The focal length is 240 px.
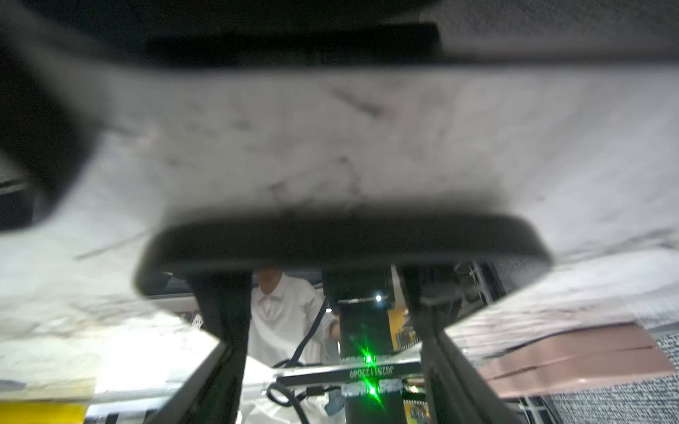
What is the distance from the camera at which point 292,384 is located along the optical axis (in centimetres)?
23.1

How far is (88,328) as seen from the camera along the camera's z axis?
0.081 m

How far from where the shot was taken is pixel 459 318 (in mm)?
69

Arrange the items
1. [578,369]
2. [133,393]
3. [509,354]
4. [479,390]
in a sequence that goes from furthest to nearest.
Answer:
[133,393] > [509,354] > [578,369] > [479,390]

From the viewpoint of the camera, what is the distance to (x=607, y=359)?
161mm

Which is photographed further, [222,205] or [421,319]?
[421,319]

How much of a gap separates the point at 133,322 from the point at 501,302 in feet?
0.454

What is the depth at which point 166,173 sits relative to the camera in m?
0.032

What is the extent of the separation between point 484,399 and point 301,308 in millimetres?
48

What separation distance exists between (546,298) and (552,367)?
0.139m

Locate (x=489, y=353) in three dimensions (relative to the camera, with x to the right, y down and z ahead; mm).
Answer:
(161, 142, 239)

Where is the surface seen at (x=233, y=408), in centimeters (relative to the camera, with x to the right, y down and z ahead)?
(-2.6, 5.2, 6.4)

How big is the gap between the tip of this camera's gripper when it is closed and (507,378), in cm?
24.6

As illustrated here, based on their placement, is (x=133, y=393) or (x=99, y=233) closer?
(x=99, y=233)

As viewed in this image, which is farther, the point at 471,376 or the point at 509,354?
the point at 509,354

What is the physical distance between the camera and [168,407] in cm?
5.4

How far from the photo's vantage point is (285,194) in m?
0.037

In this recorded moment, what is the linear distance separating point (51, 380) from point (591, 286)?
30.2cm

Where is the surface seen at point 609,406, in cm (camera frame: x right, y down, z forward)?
(38.5, 26.2, 32.8)

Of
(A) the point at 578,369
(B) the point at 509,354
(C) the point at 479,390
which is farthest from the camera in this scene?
(B) the point at 509,354

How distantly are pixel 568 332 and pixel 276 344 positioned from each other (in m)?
0.219

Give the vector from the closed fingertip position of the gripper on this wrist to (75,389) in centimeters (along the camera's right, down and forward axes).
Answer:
(-21.3, 9.8, 10.6)

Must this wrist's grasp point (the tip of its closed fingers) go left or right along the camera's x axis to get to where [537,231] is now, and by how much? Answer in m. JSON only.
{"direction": "right", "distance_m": 0.048}

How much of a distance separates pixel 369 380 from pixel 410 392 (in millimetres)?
196

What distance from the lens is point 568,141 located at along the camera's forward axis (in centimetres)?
3.4

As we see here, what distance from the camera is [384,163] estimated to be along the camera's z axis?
0.034 m

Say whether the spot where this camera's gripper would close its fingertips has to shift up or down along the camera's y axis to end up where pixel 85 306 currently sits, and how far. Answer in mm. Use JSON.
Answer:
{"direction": "up", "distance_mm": 23}
